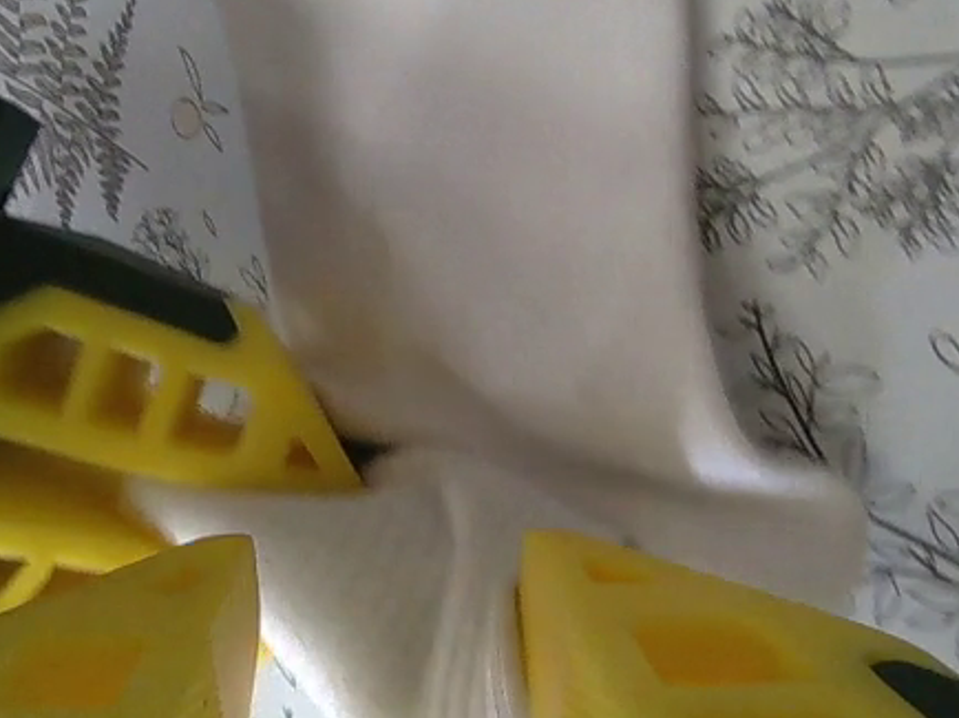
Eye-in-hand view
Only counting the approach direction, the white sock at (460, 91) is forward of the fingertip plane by 58 millimeters.
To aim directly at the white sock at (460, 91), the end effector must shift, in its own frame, up.
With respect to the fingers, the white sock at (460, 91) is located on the right.
